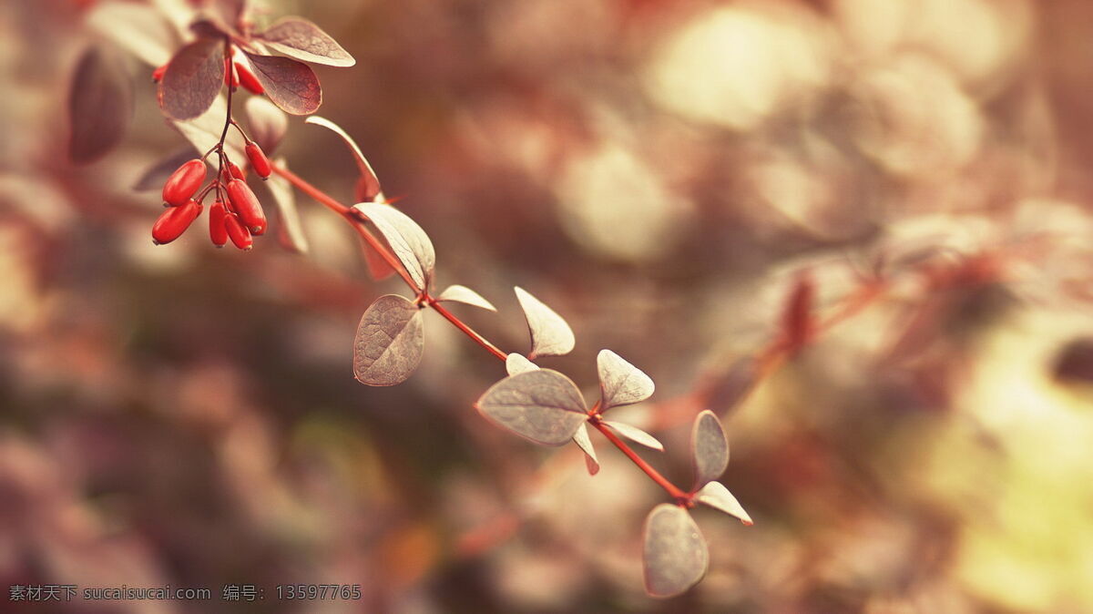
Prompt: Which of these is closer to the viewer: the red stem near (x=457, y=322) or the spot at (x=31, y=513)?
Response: The red stem near (x=457, y=322)

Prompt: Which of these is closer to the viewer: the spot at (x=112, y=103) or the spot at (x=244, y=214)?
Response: The spot at (x=244, y=214)

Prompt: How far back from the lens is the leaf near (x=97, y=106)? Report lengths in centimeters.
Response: 21.9 centimeters

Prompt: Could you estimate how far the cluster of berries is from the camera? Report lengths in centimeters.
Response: 19.7 centimeters

